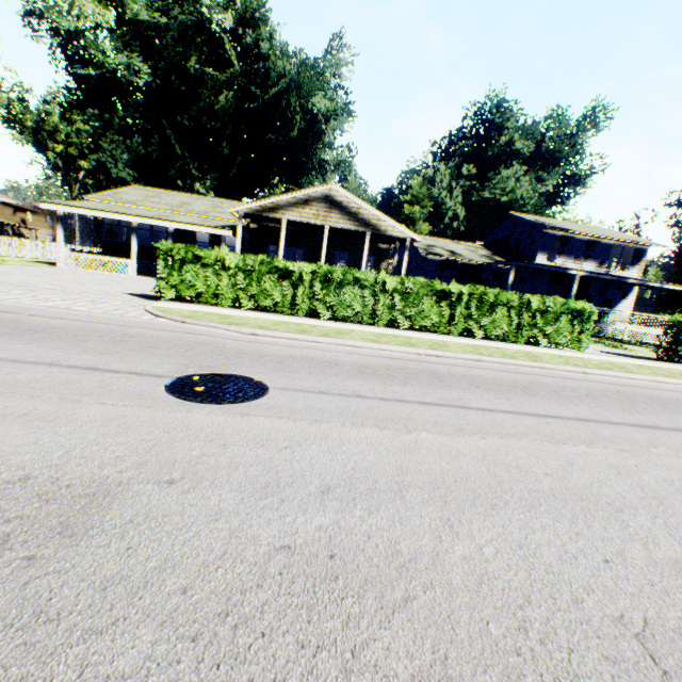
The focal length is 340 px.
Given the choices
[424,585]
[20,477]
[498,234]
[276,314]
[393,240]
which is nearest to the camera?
[424,585]

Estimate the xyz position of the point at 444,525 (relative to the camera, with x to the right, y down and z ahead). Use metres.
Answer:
(0.64, 1.14, 2.11)

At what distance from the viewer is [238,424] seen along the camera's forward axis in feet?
10.2

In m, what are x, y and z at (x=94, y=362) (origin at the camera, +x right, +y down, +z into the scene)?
(-3.05, 0.27, 4.21)

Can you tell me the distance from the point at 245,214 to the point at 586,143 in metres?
48.5

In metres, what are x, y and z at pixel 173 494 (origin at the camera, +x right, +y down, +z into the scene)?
(-1.02, 0.93, 2.07)

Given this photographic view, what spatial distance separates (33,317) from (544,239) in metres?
33.5

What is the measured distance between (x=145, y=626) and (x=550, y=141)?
56478 millimetres

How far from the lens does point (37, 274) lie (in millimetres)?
14078

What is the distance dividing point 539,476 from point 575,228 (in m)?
34.8

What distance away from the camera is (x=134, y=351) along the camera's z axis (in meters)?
4.95

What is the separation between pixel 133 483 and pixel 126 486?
0.14 ft

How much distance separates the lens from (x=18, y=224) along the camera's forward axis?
196 feet

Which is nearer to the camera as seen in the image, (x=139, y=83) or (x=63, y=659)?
(x=63, y=659)

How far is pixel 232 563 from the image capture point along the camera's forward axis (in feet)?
5.38

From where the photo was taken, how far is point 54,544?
162 cm

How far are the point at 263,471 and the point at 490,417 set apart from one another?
9.87 ft

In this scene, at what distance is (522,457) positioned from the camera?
3217 mm

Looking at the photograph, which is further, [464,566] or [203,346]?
[203,346]

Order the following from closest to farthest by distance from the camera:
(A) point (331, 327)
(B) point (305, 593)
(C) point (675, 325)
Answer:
(B) point (305, 593) → (A) point (331, 327) → (C) point (675, 325)

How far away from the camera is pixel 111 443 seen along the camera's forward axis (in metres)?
2.52

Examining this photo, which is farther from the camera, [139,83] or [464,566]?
[139,83]

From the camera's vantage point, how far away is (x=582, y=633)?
1.52 m
